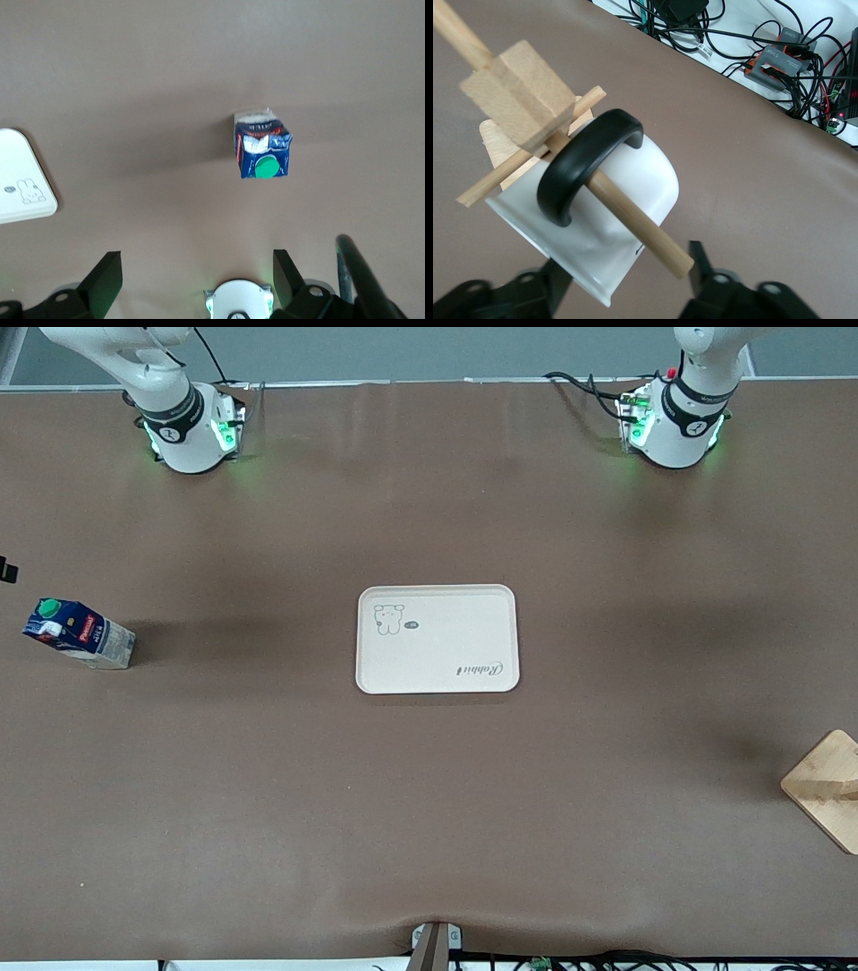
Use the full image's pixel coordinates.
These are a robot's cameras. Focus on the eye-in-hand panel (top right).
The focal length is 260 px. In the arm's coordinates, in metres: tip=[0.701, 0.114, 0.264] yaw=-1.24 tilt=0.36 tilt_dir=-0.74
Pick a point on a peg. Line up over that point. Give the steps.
Peg: at (633, 222)
Going straight down, the gripper lands at: (631, 259)
Error right in the picture ~ -0.015 m
Error up in the picture ~ 0.033 m
Picture right, in the arm's axes = (cos(yaw), sin(yaw)) = (cos(-1.24), sin(-1.24)) = (0.325, -0.946)
Picture up, in the arm's axes = (-sin(yaw), cos(yaw)) = (0.946, 0.325)
Move = error right * picture right + error up * picture up = -0.015 * (0.325, -0.946) + 0.033 * (0.946, 0.325) = (0.026, 0.025) m
Goal = tip + move = (0.701, 0.114) + (0.026, 0.025) = (0.727, 0.139) m
Length of the move = sqrt(0.026**2 + 0.025**2) = 0.036 m
Lined up before the move (within 0.02 m)? 0.036 >= 0.02, so no
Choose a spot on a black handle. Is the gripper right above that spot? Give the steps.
Black handle: at (582, 167)
Going straight down, the gripper lands at: (631, 259)
Error right in the picture ~ -0.035 m
Error up in the picture ~ 0.055 m
Picture right, in the arm's axes = (cos(yaw), sin(yaw)) = (cos(-1.24), sin(-1.24)) = (0.325, -0.946)
Picture up, in the arm's axes = (-sin(yaw), cos(yaw)) = (0.946, 0.325)
Move = error right * picture right + error up * picture up = -0.035 * (0.325, -0.946) + 0.055 * (0.946, 0.325) = (0.041, 0.051) m
Goal = tip + move = (0.701, 0.114) + (0.041, 0.051) = (0.742, 0.165) m
Length of the move = sqrt(0.041**2 + 0.051**2) = 0.065 m
Lined up (within 0.02 m)? 0.065 >= 0.02, so no
